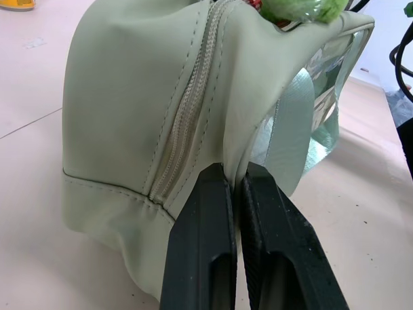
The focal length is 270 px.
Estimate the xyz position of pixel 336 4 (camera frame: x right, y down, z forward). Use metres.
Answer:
(0.048, -0.055, 0.097)

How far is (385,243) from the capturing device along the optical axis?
235 millimetres

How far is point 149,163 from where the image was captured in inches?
4.28

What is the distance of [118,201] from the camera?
4.81 inches

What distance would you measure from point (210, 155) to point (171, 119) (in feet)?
0.065

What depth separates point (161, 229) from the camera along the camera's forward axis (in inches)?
4.49

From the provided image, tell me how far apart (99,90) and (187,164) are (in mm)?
46

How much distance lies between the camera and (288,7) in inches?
3.73

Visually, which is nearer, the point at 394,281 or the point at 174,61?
the point at 174,61

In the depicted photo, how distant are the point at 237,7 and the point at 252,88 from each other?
0.100 feet

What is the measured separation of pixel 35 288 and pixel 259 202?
0.480 feet

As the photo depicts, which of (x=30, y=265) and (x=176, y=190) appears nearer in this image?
(x=176, y=190)

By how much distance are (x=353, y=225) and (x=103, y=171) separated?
0.228m

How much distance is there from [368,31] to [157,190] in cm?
15.4

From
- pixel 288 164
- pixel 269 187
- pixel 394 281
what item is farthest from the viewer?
pixel 394 281

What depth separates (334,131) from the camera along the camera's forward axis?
226mm

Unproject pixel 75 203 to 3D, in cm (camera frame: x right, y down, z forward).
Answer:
(-6.5, 2.4, 13.3)

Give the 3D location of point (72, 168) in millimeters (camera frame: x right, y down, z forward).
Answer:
(-62, 6, 123)

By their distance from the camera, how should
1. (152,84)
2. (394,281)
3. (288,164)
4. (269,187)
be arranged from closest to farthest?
(269,187), (152,84), (288,164), (394,281)

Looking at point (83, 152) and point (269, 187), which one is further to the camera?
point (83, 152)

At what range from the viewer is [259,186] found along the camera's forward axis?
0.073m

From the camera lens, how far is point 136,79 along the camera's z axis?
10.0cm

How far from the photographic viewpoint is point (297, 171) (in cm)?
14.3
